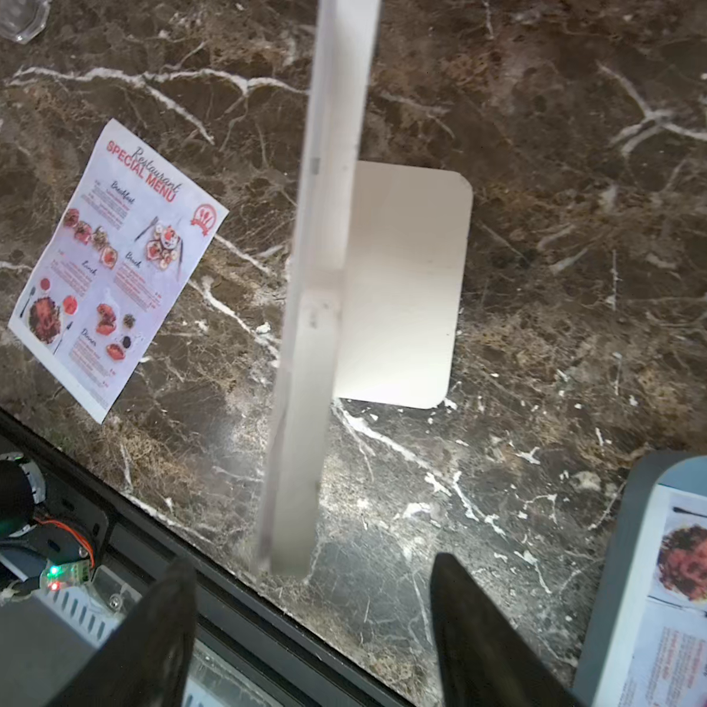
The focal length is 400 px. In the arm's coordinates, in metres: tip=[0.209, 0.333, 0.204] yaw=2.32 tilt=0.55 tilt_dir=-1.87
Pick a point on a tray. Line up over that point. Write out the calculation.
Tray: at (618, 549)
Where the gripper would land: (393, 430)
Error right in the image ≈ 0.132 m
Error up in the image ≈ -0.056 m
Image right, in the arm's axes = (cos(yaw), sin(yaw)) = (cos(2.32), sin(2.32)) = (-0.681, 0.732)
Image up, in the arm's axes = (-sin(yaw), cos(yaw)) = (-0.732, -0.681)
Move = error right · image right + error up · image up = 0.132 · (-0.681, 0.732) + (-0.056) · (-0.732, -0.681) = (-0.049, 0.135) m
Target = tip + move = (0.209, 0.333) + (-0.049, 0.135) = (0.160, 0.468) m
Length of the move = √((-0.049)² + 0.135²) = 0.144 m
Lined up before the move (within 0.02 m)? 0.144 ≥ 0.02, so no
